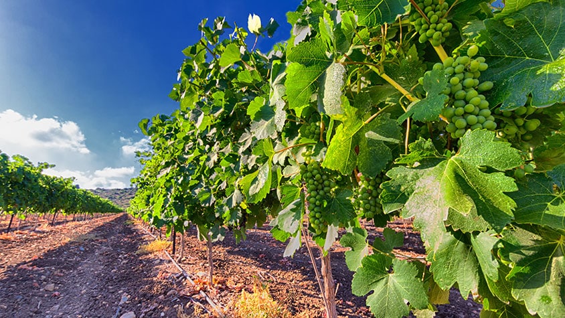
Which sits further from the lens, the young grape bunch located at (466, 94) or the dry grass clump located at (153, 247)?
dry grass clump
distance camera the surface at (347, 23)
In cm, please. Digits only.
53.5
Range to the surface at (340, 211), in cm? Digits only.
64.6
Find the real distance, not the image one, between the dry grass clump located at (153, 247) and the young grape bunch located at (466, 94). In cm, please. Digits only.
403.7
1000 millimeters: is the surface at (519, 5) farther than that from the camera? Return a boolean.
false
